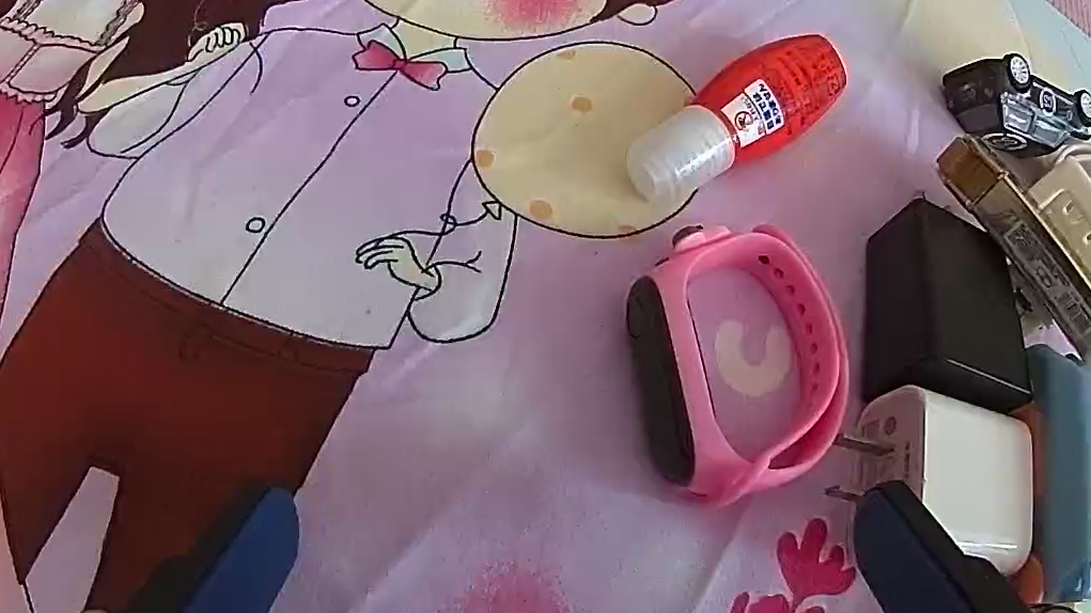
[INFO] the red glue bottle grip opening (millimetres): 24
